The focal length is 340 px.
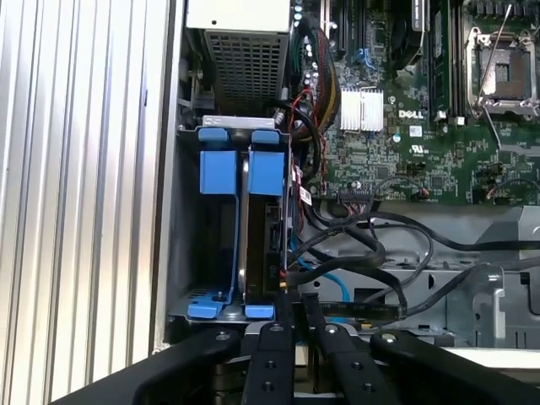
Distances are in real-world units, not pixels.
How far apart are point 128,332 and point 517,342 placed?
34.6cm

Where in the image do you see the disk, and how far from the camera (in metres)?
(253, 229), 0.207 metres

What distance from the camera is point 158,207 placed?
0.190 meters

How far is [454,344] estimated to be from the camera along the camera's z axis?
22.9 cm

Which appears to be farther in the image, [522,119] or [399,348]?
[522,119]

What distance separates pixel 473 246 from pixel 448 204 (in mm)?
68

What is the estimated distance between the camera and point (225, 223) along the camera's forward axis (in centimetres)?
34.2

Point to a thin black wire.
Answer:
(337, 307)

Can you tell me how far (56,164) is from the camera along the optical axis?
34.9 centimetres

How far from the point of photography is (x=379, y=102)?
34.6 cm

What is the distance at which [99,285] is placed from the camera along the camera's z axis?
1.119ft

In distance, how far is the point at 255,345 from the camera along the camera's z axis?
0.102 meters

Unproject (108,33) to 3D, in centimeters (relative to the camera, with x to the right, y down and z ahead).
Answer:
(-17.9, -19.3, 36.7)

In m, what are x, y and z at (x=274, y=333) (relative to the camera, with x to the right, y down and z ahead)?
(0.002, 0.040, 0.105)

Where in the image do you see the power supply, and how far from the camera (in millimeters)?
(245, 50), 222 millimeters

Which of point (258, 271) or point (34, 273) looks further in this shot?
point (34, 273)

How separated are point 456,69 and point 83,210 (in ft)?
1.362

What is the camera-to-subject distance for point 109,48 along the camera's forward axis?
1.200 ft

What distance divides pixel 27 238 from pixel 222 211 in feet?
0.665

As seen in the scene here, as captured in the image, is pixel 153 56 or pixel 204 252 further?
pixel 153 56
